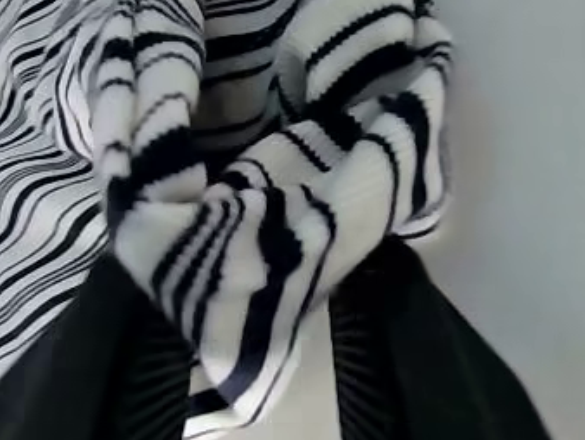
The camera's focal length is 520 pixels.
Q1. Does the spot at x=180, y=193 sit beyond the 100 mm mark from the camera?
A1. No.

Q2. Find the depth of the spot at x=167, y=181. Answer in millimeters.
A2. 67 mm.

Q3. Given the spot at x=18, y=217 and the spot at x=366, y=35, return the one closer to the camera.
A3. The spot at x=366, y=35.

